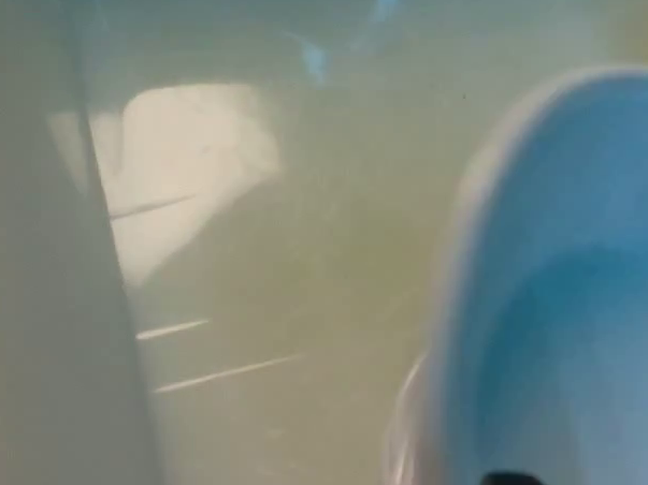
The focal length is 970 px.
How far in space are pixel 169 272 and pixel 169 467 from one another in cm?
6.7

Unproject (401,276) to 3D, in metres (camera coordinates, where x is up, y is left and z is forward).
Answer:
(-0.012, -0.027, 0.333)

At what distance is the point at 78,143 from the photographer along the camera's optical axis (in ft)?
1.143

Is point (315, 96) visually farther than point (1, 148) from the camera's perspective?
Yes

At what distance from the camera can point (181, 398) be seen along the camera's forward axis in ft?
1.052

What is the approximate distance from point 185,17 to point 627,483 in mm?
246

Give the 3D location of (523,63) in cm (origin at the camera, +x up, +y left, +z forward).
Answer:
(6.7, -7.5, 36.5)

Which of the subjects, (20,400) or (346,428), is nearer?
(20,400)

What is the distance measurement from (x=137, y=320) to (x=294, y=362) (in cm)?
5.6

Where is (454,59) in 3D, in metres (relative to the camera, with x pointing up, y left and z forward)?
(0.068, -0.049, 0.366)

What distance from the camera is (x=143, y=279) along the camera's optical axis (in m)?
0.336

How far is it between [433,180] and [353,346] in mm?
68

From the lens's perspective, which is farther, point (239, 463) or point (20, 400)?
point (239, 463)

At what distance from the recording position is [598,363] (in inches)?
8.61

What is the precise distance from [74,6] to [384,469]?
205 millimetres

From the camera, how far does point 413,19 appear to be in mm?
374

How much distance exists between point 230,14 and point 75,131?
75 millimetres

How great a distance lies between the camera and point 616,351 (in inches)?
8.63

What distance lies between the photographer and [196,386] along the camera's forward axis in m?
0.322

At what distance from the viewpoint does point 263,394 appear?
320mm

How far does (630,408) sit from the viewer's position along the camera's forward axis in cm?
21.5
